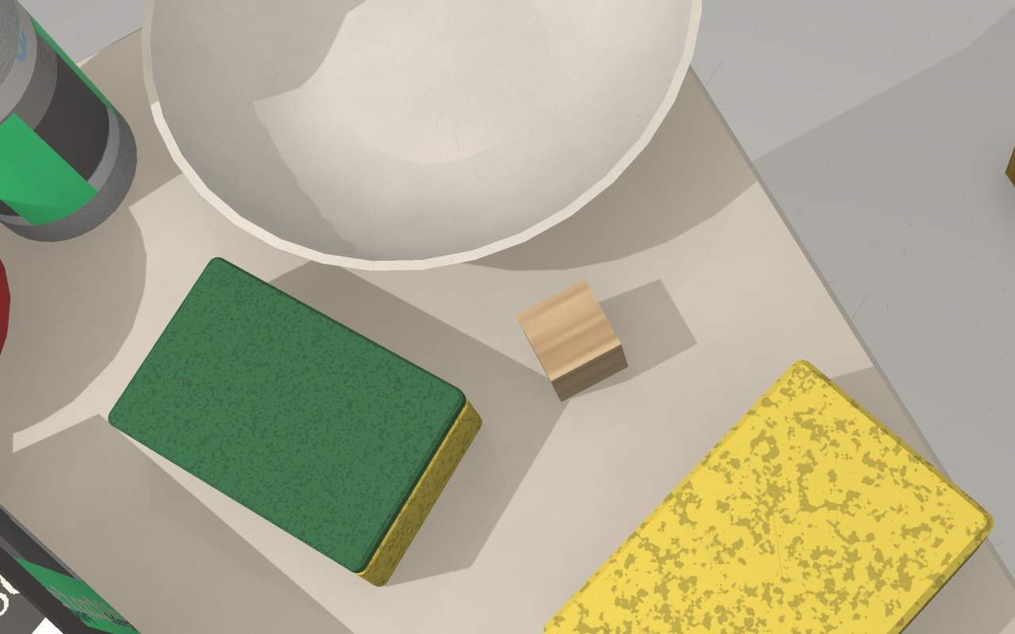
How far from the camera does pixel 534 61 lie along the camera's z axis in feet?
1.62

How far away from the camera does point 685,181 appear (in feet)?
1.56

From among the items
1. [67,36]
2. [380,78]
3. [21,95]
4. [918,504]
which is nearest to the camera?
[918,504]

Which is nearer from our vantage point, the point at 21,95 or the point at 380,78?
the point at 21,95

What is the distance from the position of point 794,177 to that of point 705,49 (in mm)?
135

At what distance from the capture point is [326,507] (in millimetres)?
427

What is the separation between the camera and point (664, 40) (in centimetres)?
46.2

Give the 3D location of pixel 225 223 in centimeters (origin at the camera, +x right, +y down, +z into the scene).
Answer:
(-9.2, -3.0, 49.7)

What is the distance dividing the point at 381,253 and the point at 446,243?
0.02m

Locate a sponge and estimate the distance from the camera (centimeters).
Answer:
(299, 419), 43.7 centimeters

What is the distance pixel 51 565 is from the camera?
45.1 cm

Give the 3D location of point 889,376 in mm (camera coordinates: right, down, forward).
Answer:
(284, 44, 1131)

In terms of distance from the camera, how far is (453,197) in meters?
0.48

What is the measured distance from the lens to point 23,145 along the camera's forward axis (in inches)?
17.70

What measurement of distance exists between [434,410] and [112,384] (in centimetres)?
11.9

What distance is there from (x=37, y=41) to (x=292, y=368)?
121 millimetres

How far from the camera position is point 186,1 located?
0.49m

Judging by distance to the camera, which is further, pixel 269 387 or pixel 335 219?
pixel 335 219
